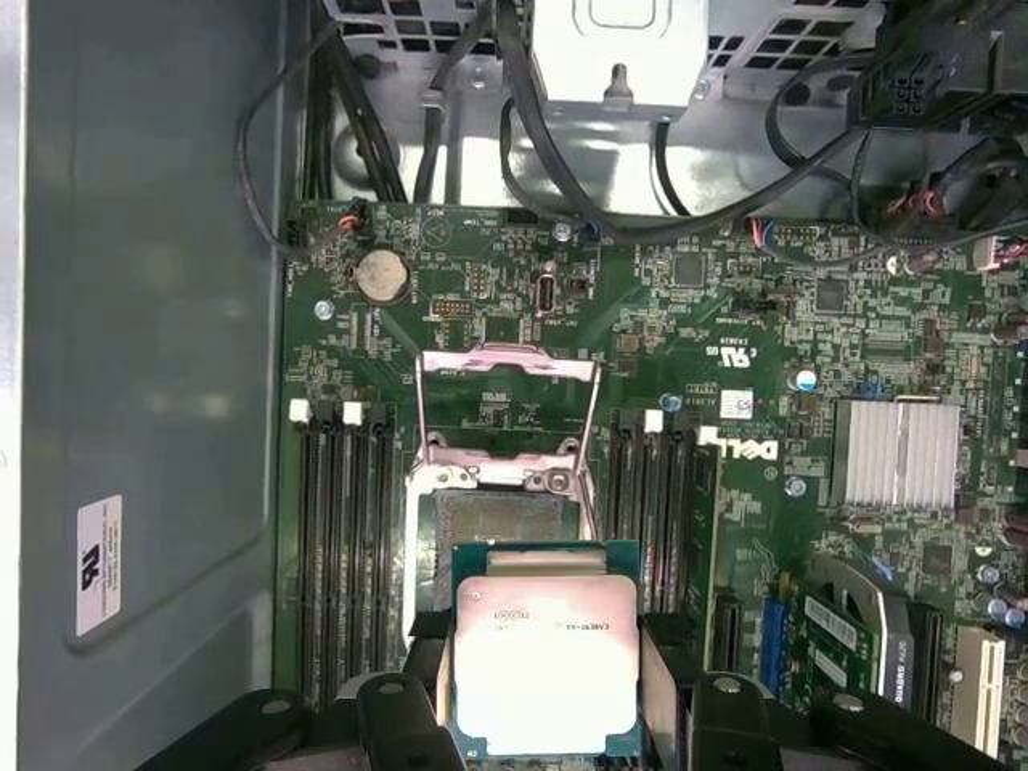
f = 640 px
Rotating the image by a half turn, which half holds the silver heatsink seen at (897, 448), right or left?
Left.
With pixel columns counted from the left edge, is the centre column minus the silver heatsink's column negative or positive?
Negative.
